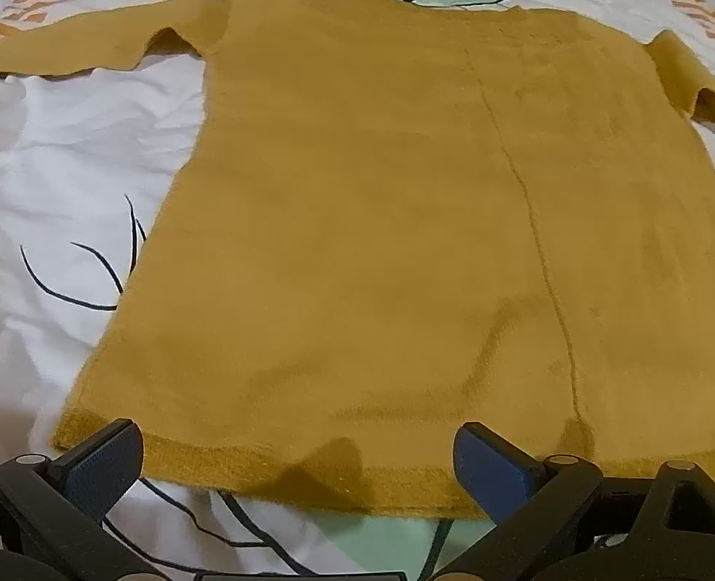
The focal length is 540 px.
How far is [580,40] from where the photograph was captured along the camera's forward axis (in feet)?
1.421

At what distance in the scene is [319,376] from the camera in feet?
0.682

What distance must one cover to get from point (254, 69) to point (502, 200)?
0.641ft

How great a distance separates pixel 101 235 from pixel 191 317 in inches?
2.99

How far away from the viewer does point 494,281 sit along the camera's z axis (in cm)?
24.8

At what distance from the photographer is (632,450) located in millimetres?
198

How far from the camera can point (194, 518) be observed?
0.171 meters

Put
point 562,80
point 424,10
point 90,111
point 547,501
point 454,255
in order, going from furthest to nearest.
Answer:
point 424,10 → point 562,80 → point 90,111 → point 454,255 → point 547,501

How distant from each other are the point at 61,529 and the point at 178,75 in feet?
1.154

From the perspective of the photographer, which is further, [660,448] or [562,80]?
[562,80]

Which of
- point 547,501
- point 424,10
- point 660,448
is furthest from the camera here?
point 424,10

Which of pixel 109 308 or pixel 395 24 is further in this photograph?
pixel 395 24

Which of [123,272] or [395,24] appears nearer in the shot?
[123,272]

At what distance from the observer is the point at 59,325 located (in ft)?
0.723

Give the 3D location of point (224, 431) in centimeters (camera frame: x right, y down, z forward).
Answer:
(-4.8, 5.2, 18.8)

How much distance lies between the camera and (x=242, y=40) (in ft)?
1.240

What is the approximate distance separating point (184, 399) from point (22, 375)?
6.9 centimetres

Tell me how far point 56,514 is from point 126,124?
296 mm

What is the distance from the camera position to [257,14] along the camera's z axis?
41.2 cm

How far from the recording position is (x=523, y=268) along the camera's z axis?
25.6 cm

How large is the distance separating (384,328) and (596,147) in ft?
0.705

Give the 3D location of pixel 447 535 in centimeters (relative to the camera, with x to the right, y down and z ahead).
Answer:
(3.4, 8.7, 17.7)

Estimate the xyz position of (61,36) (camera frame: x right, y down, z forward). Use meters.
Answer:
(-0.242, -0.218, 0.368)
